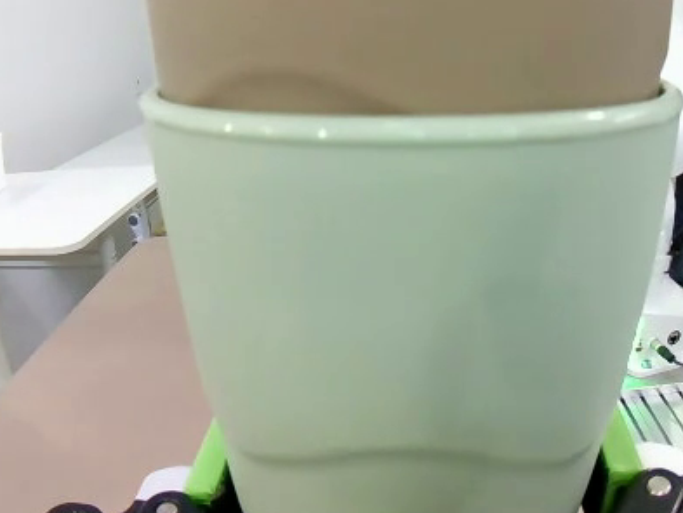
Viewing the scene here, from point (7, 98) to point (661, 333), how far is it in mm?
2207

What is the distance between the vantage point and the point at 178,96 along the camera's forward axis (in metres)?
0.067

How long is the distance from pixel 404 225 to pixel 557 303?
0.069 feet

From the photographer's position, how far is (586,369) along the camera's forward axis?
0.249ft

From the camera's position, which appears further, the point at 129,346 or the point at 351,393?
the point at 129,346

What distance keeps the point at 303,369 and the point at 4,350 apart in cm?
223.4

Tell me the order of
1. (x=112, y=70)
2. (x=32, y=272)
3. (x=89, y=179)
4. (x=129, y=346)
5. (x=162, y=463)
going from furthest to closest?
(x=112, y=70) → (x=32, y=272) → (x=89, y=179) → (x=129, y=346) → (x=162, y=463)

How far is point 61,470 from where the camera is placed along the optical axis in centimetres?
50.3

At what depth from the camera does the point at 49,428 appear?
1.827ft

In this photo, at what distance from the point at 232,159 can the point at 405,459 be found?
0.044m

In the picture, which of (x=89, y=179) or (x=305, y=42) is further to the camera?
(x=89, y=179)

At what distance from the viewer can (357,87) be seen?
59 millimetres

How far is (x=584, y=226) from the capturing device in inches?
2.54

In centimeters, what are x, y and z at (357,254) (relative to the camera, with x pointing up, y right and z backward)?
(0.0, 0.2, -6.5)

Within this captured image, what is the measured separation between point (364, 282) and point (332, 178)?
1.2 centimetres

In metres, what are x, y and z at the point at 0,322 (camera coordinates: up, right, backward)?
(-0.241, -1.165, -1.942)

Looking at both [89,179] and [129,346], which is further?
[89,179]

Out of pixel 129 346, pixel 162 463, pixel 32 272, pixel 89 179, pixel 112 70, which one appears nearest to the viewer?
pixel 162 463

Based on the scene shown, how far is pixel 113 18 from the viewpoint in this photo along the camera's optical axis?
115.31 inches

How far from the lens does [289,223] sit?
65 mm

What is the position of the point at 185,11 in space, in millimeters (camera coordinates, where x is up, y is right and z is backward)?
(25, -16, -61)

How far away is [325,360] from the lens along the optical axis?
72 millimetres

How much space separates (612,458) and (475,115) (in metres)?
0.073
